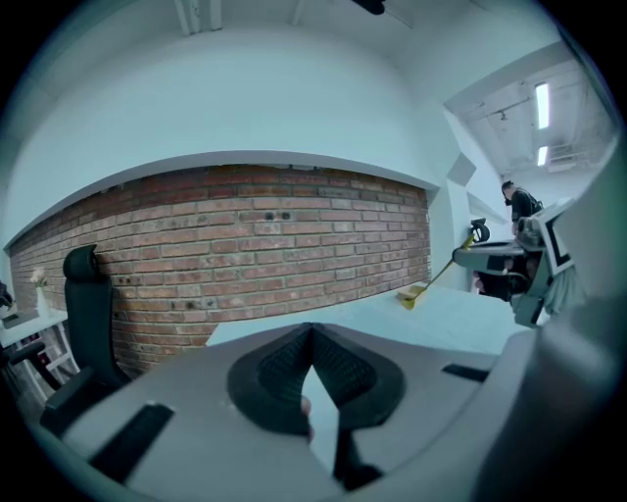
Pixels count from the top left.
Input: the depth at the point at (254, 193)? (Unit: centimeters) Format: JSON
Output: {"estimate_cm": 58.6}
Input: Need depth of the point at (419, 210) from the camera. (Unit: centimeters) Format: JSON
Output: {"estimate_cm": 91.3}
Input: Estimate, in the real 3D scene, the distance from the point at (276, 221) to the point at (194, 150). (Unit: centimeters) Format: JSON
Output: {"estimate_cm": 42.7}
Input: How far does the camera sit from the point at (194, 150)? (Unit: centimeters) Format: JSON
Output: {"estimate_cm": 38.4}
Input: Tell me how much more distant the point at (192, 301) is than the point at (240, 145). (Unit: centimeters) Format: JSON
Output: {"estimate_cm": 7.0}
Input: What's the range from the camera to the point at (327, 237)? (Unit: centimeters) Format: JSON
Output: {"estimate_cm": 69.2}
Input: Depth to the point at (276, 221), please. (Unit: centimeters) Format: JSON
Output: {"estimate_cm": 61.8}
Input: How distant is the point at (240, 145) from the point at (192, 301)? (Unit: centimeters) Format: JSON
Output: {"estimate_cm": 65.0}
